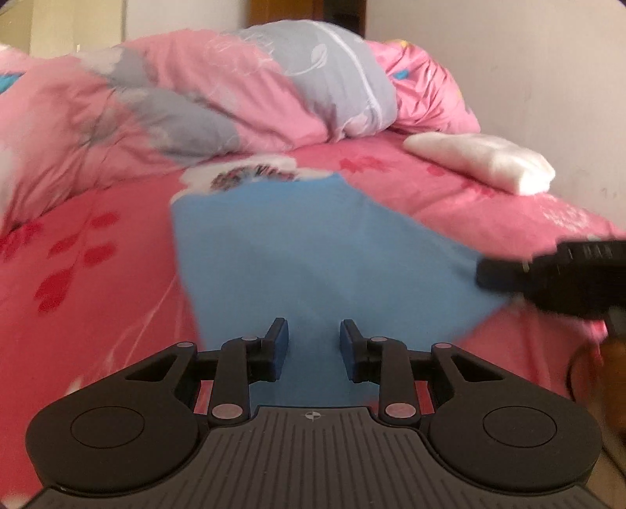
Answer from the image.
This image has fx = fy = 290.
what is distance of the blue garment at pixel [313, 251] to the camera
Give it in mm. No need to be exact.
226

Where along the depth axis is the spot at pixel [194, 201], counting from the camera (mm)? No need to be exact.
301

How far does the red floral bed cover at pixel [78, 274] lie from the point of view of this shot (mm)? No need to be exact.
214

Checking: how far is the spot at pixel [274, 235] from my camera right now (mm)? No need to be exact.
243

What distance separates the spot at pixel [196, 91] from the blue garment at pixel [313, 251] (mm)? No need to be exact.
363

Out of the spot at pixel [239, 476] and the spot at pixel [274, 264], which one is the farther away?
spot at pixel [274, 264]

